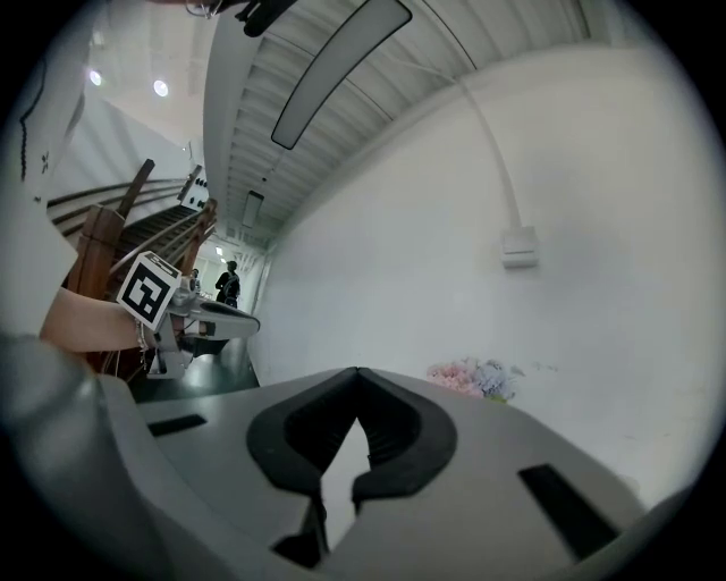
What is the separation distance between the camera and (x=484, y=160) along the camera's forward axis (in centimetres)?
45.3

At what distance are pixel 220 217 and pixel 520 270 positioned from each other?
4.878 m

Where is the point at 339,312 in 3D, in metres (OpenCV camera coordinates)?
(-0.114, 0.129, 0.838)

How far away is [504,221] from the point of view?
0.382 meters

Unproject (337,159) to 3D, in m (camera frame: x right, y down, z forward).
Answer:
(-0.280, -1.412, 1.639)

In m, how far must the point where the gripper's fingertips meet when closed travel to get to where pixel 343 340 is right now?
0.682

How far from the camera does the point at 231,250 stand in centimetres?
442.2

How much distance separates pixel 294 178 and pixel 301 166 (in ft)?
0.976

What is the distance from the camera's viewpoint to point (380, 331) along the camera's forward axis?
61.2 centimetres

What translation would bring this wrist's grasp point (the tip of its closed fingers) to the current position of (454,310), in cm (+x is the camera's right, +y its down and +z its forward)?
(25.9, 1.2, 33.0)

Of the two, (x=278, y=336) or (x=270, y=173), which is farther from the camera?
(x=270, y=173)

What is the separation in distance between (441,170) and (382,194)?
0.351m

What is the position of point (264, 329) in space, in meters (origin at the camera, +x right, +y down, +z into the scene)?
(-1.246, 0.548, 1.980)

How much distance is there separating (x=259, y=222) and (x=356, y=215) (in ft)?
11.238

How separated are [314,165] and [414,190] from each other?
167.5 centimetres

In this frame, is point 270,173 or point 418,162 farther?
point 270,173

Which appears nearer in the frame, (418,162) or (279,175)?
(418,162)

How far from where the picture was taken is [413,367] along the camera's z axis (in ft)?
1.548

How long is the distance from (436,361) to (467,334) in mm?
114

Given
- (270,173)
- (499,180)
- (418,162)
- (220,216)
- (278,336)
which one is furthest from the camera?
(220,216)

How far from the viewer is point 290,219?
2801 millimetres

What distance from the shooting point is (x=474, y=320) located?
38.8 centimetres

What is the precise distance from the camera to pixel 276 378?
1267 millimetres

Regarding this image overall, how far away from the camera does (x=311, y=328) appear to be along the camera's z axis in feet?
3.360

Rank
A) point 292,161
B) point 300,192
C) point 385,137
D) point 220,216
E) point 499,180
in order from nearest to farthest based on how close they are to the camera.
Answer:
1. point 499,180
2. point 385,137
3. point 292,161
4. point 300,192
5. point 220,216

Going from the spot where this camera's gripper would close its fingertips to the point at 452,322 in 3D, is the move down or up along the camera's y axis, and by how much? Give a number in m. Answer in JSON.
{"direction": "down", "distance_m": 0.046}

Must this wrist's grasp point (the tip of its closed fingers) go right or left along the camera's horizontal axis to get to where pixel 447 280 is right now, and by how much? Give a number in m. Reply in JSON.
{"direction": "right", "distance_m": 0.258}
